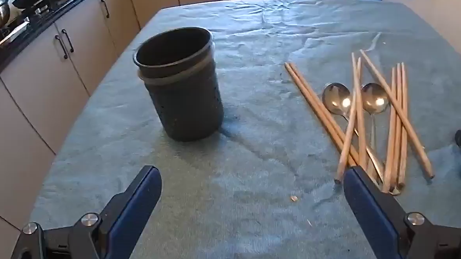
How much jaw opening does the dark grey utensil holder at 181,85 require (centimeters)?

7

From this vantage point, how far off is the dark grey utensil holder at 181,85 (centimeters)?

21

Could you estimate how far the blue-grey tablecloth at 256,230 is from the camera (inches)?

7

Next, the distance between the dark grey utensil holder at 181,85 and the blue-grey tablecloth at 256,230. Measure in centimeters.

14

